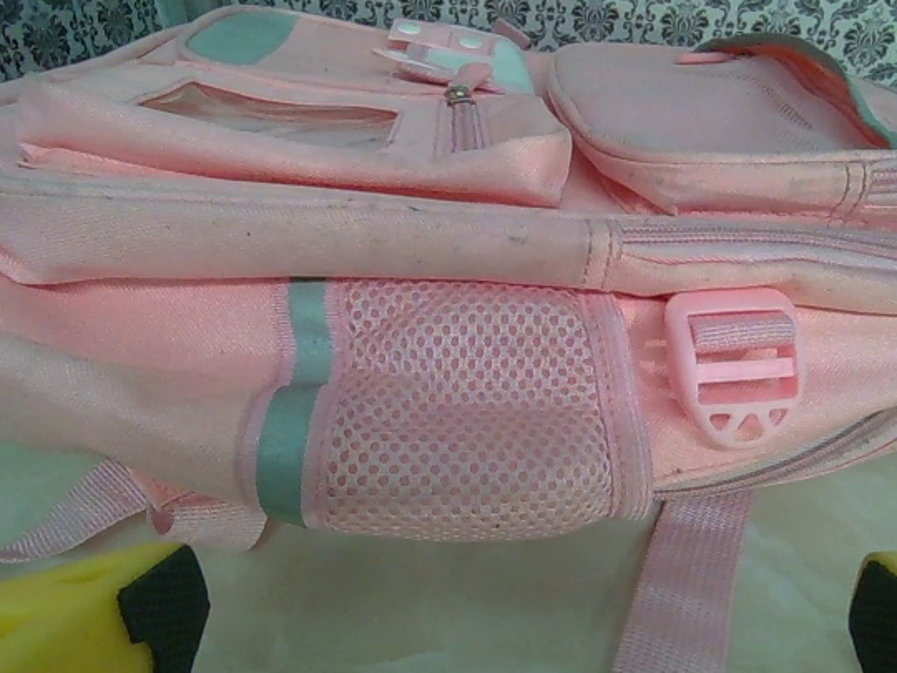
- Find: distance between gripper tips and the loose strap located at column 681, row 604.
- around 10.4 cm
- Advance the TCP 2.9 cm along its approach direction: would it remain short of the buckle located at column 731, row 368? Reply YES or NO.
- YES
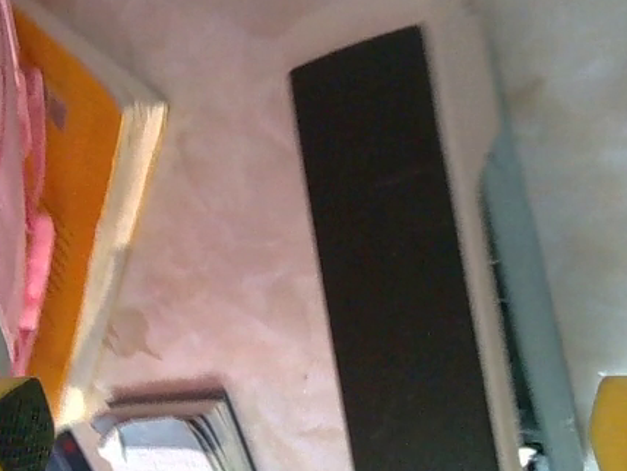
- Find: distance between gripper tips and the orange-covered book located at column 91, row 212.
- around 18.5 cm
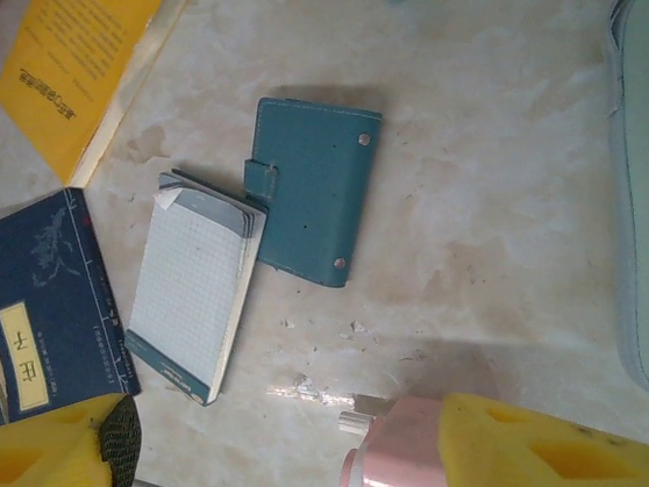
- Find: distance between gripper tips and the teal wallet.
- around 19.3 cm
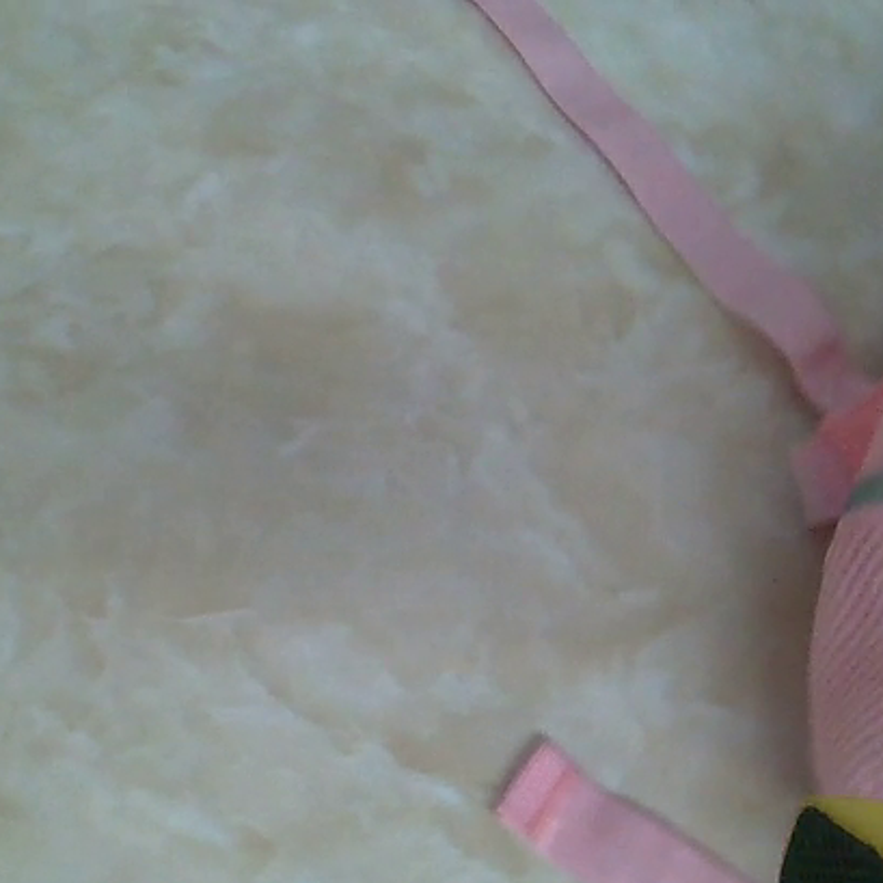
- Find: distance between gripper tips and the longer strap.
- around 28.8 cm
